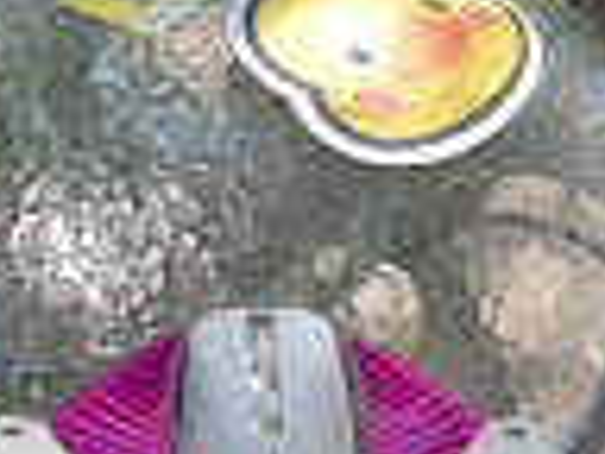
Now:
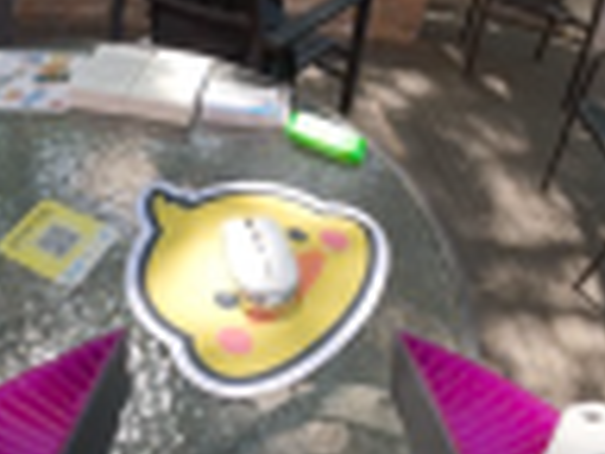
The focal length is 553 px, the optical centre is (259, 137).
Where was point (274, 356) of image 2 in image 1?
[428, 121]
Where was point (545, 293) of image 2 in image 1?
out of view
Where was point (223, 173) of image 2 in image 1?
out of view
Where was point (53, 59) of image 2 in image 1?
out of view
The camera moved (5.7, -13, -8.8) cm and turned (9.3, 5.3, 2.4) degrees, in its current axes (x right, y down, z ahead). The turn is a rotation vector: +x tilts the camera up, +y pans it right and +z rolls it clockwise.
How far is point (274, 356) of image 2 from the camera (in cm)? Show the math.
Same point in image 1: (428, 121)
Lens distortion: too large to triangulate
Depth by eye ≈ 40.0 cm
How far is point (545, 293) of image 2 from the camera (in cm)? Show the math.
Same point in image 1: out of view, so can't triangulate
Depth by eye ≈ 142.6 cm
